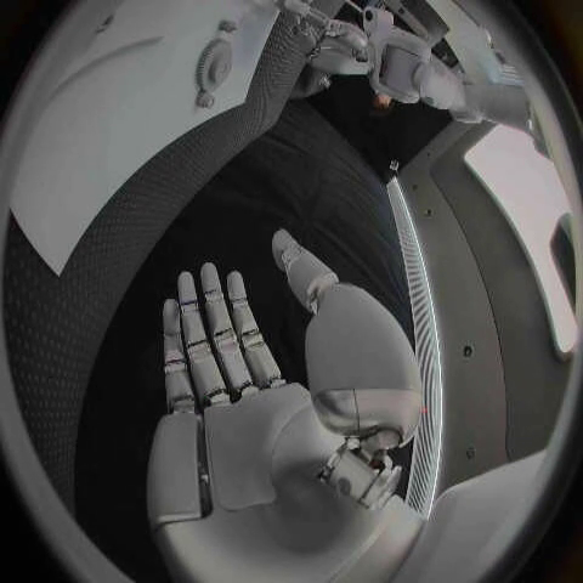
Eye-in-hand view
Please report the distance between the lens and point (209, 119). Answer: 20.5 cm from the camera.
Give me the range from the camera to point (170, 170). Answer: Around 19.1 cm.
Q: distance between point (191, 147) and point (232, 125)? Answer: Straight line: 15.0 cm.
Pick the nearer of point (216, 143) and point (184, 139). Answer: Point (184, 139), I think.
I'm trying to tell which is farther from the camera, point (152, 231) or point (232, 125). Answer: Point (232, 125) is further.
